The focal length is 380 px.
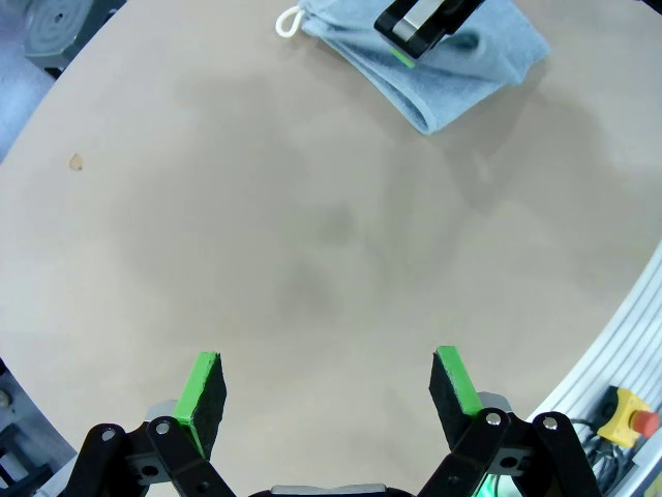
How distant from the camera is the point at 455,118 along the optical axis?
298 mm

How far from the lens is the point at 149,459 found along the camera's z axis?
3.38 inches

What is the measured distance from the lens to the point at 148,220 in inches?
11.92

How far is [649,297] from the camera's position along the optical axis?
0.45 meters

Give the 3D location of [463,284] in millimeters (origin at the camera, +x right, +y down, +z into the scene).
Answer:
(114, 25, 306)

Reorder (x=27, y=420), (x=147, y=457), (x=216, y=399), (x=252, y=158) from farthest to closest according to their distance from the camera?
(x=27, y=420), (x=252, y=158), (x=216, y=399), (x=147, y=457)

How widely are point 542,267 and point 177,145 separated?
344mm

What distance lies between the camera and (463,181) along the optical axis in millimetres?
301

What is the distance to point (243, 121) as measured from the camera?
0.30 metres

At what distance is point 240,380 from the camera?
310mm

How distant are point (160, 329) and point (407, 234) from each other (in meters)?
0.23

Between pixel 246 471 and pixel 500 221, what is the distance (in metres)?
0.33

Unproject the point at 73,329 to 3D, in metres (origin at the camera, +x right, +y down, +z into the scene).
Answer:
(-0.256, 0.075, 0.308)

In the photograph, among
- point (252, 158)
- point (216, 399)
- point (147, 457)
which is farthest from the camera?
point (252, 158)

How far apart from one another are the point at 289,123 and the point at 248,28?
0.10 metres

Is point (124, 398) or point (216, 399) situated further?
point (124, 398)

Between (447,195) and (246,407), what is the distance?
25.4 cm

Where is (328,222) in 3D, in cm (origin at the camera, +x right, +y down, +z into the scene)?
(-0.2, -2.6, 30.3)

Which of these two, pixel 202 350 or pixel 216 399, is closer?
pixel 216 399

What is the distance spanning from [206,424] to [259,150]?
0.780ft

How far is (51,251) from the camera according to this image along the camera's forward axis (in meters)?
0.30

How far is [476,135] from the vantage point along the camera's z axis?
11.77 inches

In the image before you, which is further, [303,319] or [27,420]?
[27,420]
